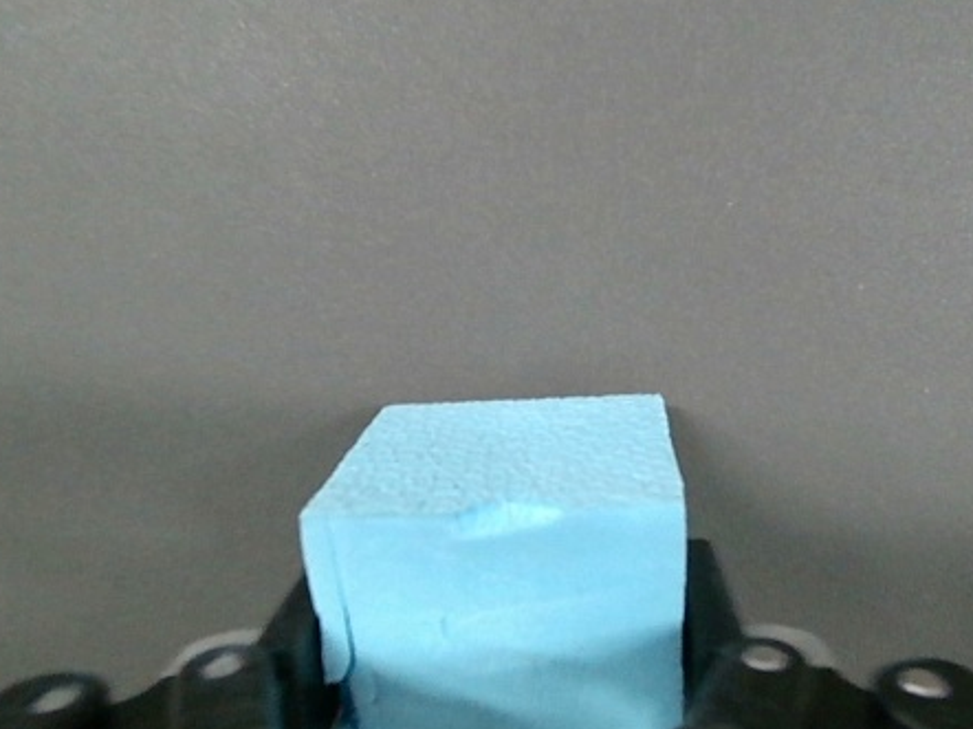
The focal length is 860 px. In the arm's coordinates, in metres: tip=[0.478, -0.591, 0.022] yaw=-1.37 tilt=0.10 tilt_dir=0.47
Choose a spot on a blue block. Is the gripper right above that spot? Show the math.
Blue block: pixel (494, 549)
Going straight down, the gripper lands at: (519, 618)
Gap right in the picture ≈ 0.000 m
Gap up in the picture ≈ 0.024 m
Picture right, in the arm's axes = (cos(yaw), sin(yaw)) = (cos(-1.37), sin(-1.37)) = (0.199, -0.980)
Picture up, in the arm's axes = (-sin(yaw), cos(yaw)) = (0.980, 0.199)
Move = gap right × picture right + gap up × picture up = 0.000 × (0.199, -0.980) + 0.024 × (0.980, 0.199) = (0.024, 0.005) m
Target = tip + move = (0.478, -0.591) + (0.024, 0.005) = (0.502, -0.586) m
Length of the move = √(0.024² + 0.005²) = 0.025 m
Lined up (within 0.02 m)? 0.025 ≥ 0.02, so no
